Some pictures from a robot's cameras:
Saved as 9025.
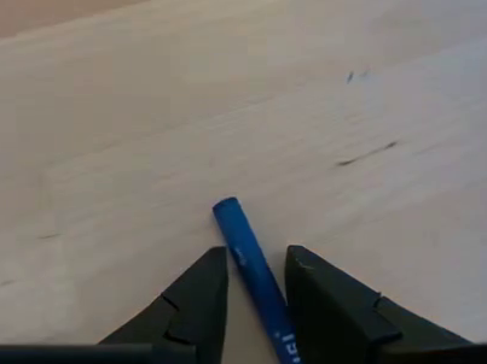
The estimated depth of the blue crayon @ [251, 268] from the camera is 10.3 cm.
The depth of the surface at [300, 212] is 11.3 cm.
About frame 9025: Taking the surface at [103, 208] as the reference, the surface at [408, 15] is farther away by 3.3 cm.
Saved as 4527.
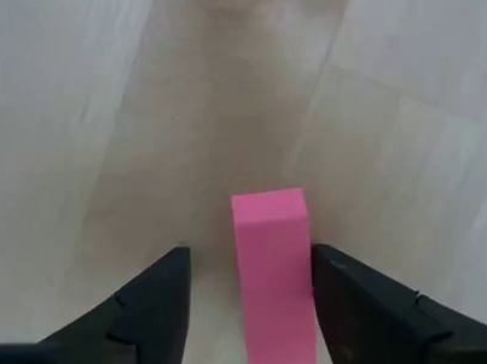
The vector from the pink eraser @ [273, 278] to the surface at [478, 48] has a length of 7.7 cm.
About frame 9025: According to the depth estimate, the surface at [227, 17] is 12.7 cm from the camera.
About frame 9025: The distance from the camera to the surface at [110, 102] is 11.3 cm.
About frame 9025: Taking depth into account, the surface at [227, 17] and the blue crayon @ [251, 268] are 7.9 cm apart.
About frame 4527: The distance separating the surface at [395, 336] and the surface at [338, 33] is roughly 7.1 cm.
